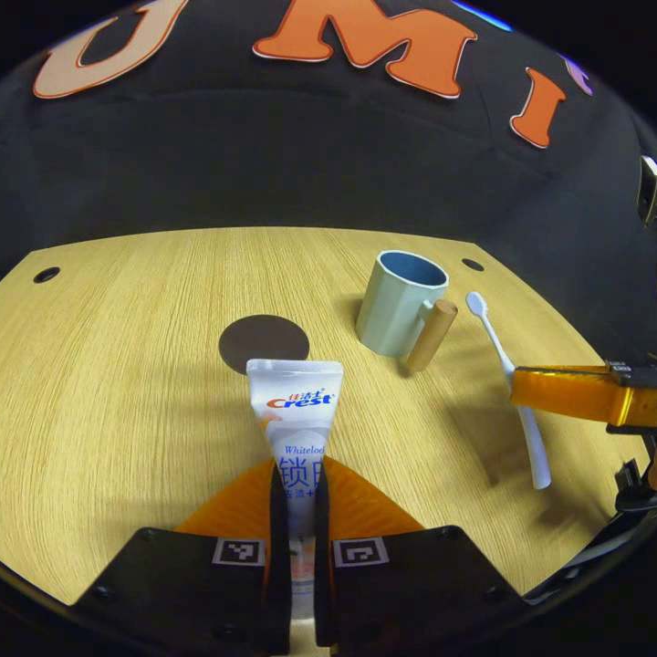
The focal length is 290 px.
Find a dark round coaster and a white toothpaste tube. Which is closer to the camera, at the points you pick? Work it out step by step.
Dark round coaster: pixel (263, 336), depth ≈ 32.6 cm
White toothpaste tube: pixel (295, 416), depth ≈ 13.2 cm
Comparison: 13.2 < 32.6
Answer: white toothpaste tube
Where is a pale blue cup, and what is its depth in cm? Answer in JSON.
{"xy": [384, 338], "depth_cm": 30.8}
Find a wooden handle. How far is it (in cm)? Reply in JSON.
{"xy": [437, 325], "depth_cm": 24.1}
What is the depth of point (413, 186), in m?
0.503
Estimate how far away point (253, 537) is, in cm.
7.5
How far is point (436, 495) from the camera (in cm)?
19.6
